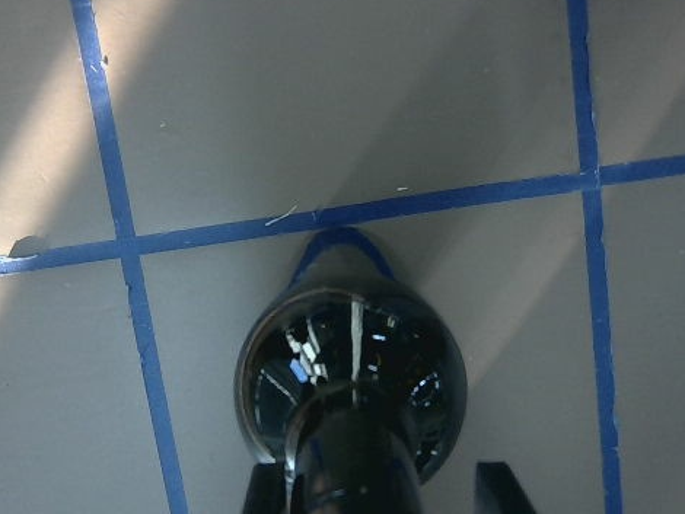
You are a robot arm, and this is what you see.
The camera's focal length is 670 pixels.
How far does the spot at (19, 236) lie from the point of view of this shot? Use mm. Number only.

348

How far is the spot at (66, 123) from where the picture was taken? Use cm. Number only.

33.8

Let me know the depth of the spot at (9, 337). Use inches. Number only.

14.1

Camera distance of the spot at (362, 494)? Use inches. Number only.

5.1

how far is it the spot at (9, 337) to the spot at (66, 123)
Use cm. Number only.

11.9

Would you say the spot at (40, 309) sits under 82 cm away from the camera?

yep

